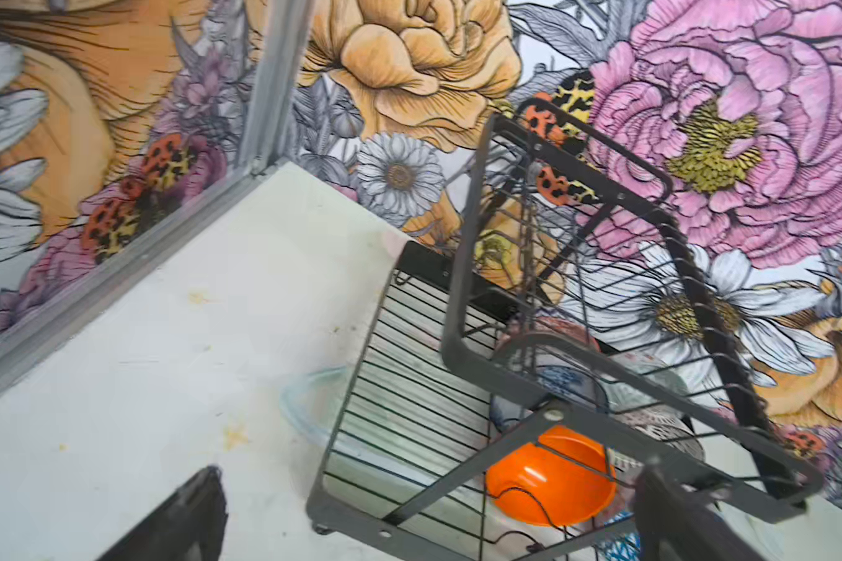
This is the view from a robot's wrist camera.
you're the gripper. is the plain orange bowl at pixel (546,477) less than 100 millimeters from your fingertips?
no
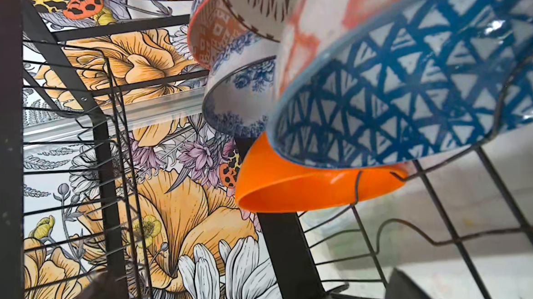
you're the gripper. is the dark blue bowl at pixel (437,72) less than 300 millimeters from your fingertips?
yes
